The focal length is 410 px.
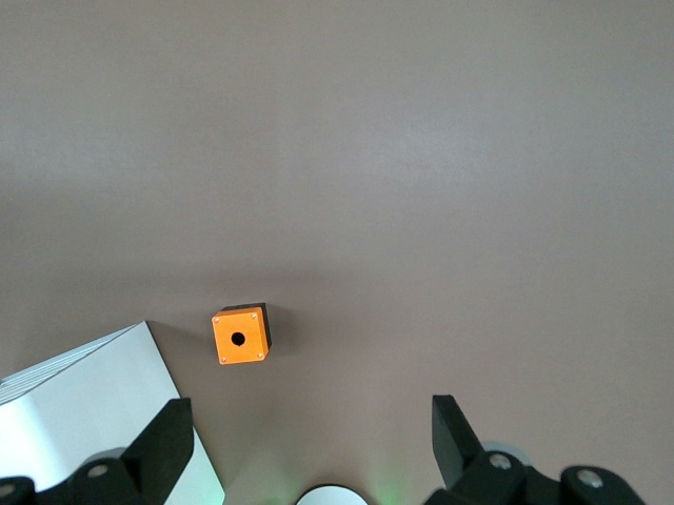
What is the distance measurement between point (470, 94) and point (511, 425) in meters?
0.56

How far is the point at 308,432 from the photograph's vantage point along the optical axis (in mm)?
722

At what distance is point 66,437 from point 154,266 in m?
0.29

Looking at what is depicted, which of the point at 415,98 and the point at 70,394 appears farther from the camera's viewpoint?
the point at 415,98

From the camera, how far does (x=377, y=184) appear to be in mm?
653

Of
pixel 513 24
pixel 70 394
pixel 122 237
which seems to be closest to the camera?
pixel 70 394

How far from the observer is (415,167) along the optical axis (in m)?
0.65

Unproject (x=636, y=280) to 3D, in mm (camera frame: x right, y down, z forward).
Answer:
(485, 43, 659)

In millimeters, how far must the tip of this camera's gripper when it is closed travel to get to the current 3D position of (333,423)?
604

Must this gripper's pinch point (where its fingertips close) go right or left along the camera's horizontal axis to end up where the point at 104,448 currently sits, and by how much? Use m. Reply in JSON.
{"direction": "left", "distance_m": 0.287}

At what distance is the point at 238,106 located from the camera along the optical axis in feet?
2.11

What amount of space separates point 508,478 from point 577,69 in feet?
2.29

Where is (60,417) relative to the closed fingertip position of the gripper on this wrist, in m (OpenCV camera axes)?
(-0.312, 0.129, 0.302)

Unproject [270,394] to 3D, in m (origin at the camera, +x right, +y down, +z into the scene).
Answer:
(-0.122, 0.246, 0.714)

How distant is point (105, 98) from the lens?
2.131 ft

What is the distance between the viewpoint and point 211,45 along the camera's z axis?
63.1 cm

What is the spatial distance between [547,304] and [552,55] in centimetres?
39.1

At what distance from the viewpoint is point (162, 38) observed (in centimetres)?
63.2

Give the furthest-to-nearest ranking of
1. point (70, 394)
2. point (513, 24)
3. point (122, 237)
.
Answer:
1. point (122, 237)
2. point (513, 24)
3. point (70, 394)

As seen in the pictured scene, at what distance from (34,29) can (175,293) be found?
0.47 meters

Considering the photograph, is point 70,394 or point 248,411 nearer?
point 70,394

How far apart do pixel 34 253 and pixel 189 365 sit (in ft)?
1.07

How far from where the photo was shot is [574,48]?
0.61 meters

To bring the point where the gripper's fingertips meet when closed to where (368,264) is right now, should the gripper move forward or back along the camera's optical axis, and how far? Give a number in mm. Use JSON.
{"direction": "forward", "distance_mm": 509}

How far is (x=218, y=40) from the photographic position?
2.065ft

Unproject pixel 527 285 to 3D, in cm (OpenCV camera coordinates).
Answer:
(30.8, 5.2, 66.7)

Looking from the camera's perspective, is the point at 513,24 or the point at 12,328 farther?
the point at 12,328
